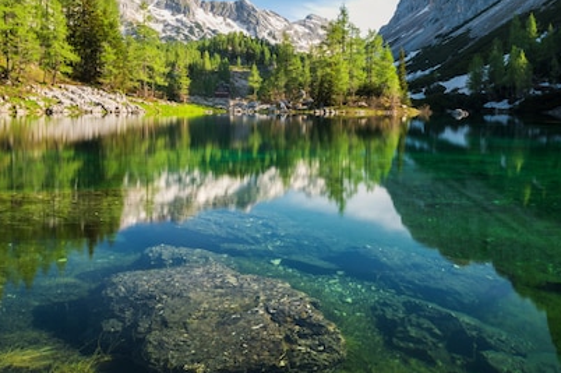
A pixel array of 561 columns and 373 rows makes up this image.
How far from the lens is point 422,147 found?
34.3 m

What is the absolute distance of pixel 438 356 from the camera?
673 cm

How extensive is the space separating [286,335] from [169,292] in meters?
2.70

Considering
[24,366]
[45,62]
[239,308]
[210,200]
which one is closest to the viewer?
[24,366]

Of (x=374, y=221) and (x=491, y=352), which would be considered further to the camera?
(x=374, y=221)

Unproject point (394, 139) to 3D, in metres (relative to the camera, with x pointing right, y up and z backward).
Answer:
(10.26, 4.26, -40.62)

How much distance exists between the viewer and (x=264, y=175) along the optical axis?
2241 centimetres

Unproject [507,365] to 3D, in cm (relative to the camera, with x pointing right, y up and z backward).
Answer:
(321, -252, -643)

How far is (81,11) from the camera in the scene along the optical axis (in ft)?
263

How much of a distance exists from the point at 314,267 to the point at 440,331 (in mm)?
3689

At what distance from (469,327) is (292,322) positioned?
290cm

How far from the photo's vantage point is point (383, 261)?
10856 millimetres

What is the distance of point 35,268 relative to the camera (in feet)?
34.0

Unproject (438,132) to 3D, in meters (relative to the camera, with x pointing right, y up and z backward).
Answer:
(17.67, 6.04, -49.70)

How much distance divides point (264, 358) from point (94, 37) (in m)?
81.5

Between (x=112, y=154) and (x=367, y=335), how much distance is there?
2333cm

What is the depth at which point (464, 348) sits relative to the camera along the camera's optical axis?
6900 mm

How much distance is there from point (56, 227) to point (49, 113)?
2143 inches

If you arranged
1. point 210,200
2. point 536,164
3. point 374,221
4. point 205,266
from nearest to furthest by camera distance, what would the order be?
point 205,266 → point 374,221 → point 210,200 → point 536,164

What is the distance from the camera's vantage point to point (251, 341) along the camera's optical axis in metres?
7.12

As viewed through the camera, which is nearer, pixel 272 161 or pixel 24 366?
pixel 24 366

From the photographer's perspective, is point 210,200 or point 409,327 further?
point 210,200

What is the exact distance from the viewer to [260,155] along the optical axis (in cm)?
2895
